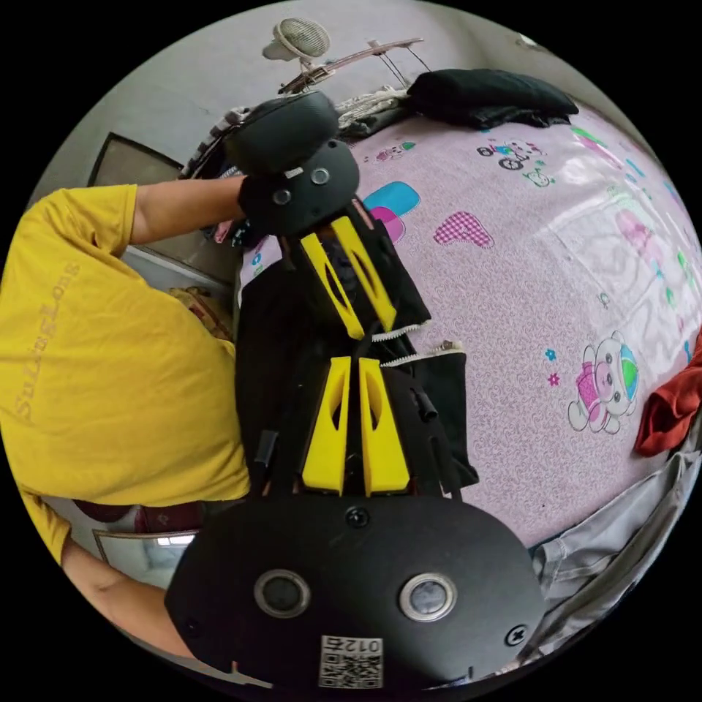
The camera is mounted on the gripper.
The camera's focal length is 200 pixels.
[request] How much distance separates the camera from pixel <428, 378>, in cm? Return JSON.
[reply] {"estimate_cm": 21.0}
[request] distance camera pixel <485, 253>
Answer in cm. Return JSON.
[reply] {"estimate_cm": 21.9}
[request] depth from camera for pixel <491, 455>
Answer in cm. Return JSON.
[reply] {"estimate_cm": 17.8}
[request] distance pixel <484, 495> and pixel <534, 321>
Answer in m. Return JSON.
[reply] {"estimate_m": 0.206}
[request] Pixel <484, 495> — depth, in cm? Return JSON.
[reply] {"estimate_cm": 17.0}
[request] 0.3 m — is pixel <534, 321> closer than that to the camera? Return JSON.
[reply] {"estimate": true}
